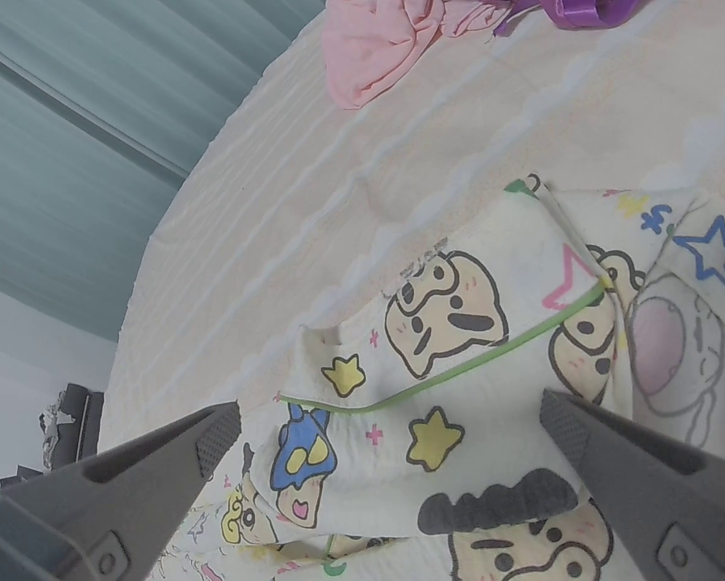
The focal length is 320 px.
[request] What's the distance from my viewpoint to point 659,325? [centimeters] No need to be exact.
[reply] 7
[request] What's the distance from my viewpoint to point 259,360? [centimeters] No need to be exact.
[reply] 23
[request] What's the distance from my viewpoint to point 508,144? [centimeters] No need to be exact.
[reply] 14
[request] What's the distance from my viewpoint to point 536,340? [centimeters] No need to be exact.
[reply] 9
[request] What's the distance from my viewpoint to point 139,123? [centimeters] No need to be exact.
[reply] 115
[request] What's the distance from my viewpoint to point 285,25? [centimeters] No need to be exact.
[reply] 102
